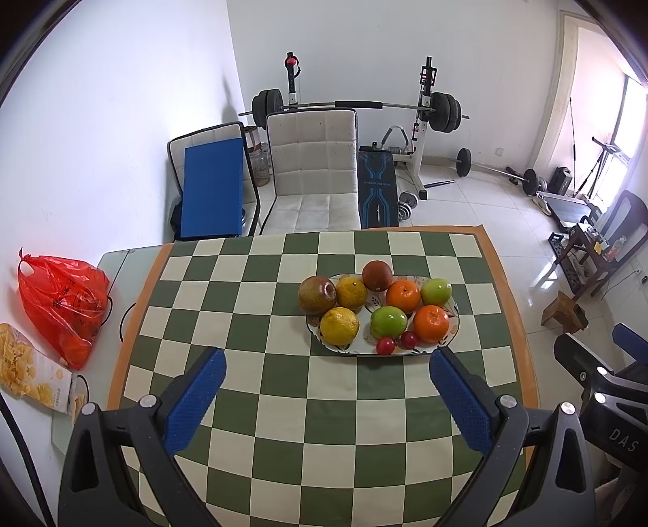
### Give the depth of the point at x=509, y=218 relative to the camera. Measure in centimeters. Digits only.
166

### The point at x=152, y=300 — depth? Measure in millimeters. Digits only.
483

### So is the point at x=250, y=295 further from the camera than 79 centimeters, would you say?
Nope

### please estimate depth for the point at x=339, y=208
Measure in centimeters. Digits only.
108

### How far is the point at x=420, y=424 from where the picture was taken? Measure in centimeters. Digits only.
32

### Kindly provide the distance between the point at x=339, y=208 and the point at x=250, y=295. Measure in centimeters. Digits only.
72

